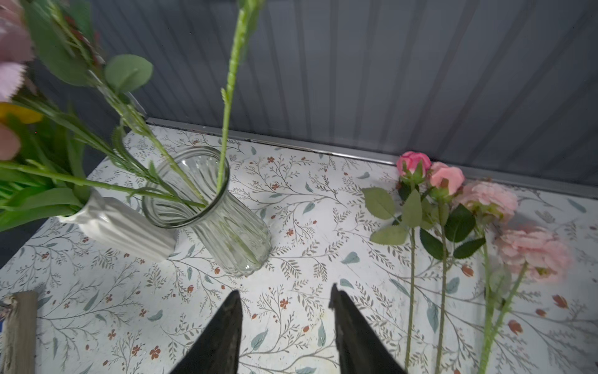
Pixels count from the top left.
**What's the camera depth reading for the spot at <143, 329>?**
35.3cm

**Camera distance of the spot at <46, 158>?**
22.6cm

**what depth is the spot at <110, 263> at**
43.0cm

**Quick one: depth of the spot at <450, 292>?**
31.2cm

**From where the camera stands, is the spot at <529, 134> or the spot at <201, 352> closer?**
The spot at <201, 352>

